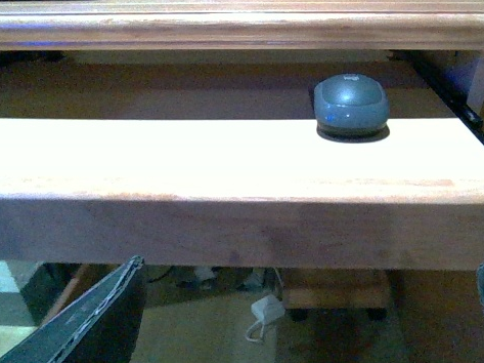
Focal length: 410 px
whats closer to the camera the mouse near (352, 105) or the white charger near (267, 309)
the mouse

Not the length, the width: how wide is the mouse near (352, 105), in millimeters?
about 55 millimeters

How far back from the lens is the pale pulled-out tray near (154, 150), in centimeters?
about 29.1 centimeters

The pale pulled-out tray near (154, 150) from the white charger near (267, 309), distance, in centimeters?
about 79.9 centimeters

